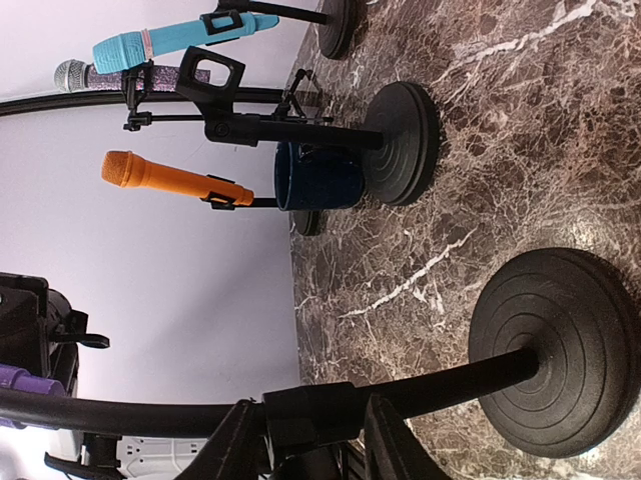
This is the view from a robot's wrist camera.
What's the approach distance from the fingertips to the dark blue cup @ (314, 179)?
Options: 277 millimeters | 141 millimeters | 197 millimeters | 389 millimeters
277 millimeters
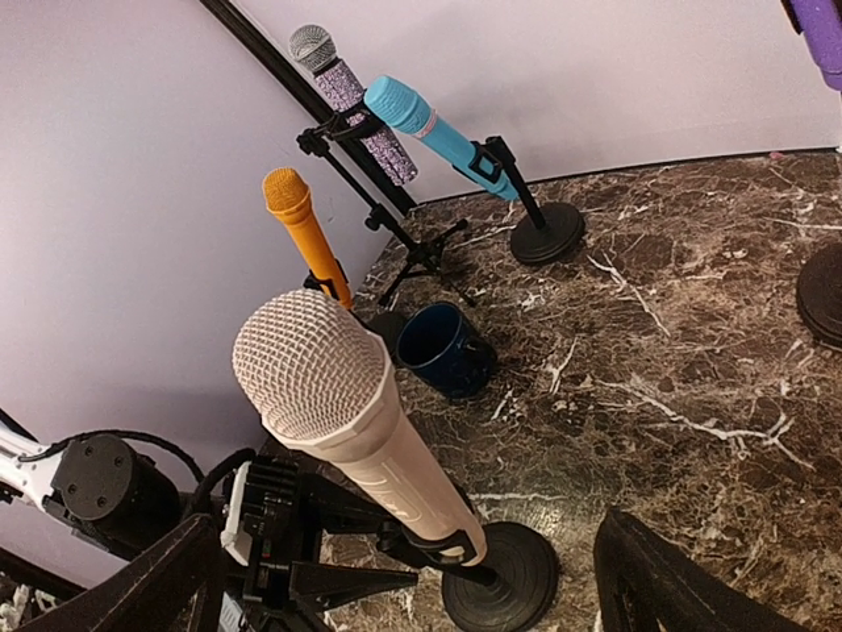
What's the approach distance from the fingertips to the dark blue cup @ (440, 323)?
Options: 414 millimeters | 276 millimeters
414 millimeters
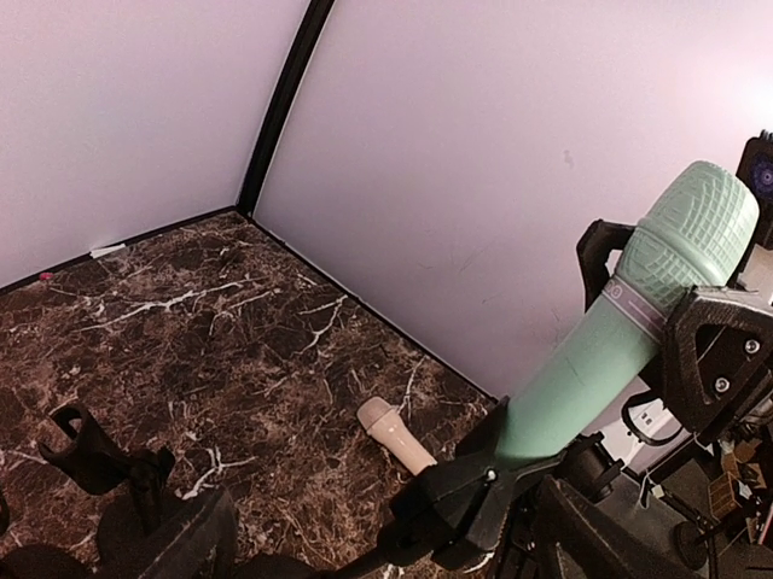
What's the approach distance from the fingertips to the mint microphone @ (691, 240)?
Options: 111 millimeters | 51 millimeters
51 millimeters
